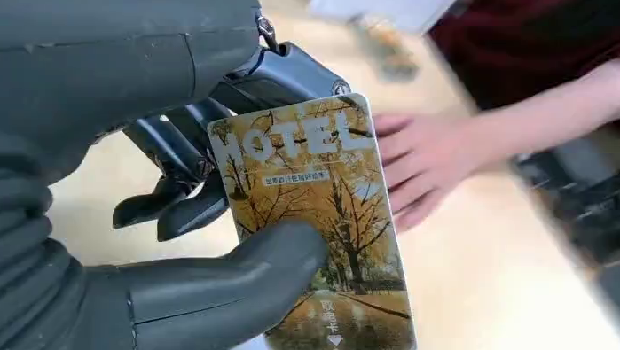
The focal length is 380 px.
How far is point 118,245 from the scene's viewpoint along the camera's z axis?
18.8 cm

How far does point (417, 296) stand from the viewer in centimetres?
26.1

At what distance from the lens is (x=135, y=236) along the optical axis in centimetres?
19.4

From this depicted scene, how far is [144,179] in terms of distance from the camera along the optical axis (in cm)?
21.7

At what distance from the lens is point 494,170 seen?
1.390 ft

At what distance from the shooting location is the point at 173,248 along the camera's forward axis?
197 millimetres

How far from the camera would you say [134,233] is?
0.640ft
